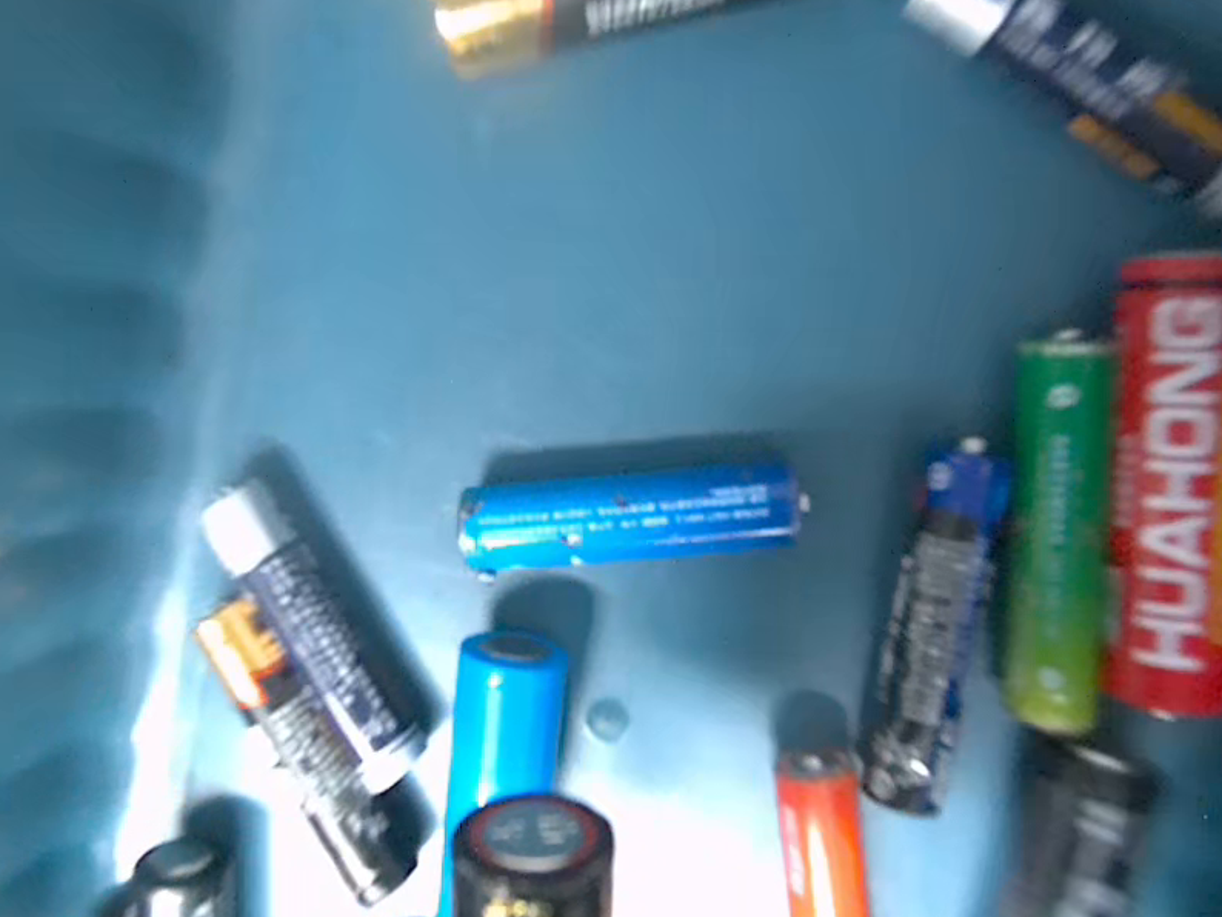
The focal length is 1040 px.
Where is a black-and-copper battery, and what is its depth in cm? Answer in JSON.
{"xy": [185, 870], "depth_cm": 14.2}
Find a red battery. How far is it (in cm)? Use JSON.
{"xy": [1190, 293], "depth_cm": 11.2}
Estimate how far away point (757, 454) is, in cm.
13.1
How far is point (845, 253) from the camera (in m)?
0.126
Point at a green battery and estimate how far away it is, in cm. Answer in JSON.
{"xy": [1067, 363], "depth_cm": 11.9}
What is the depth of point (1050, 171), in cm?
12.1
